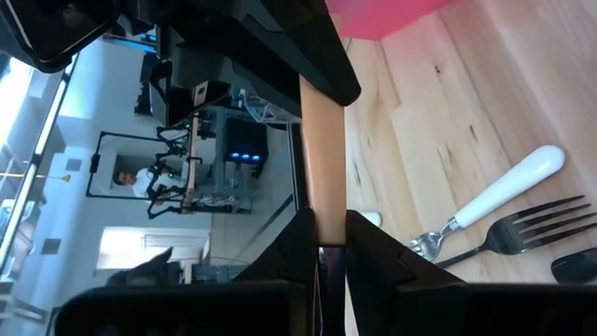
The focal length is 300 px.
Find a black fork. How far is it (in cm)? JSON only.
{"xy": [513, 232], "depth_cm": 20.4}
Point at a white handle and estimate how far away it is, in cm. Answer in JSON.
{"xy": [542, 163], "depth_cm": 18.9}
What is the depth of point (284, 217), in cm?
279.0
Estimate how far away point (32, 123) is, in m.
3.40
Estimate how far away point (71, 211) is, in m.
3.81
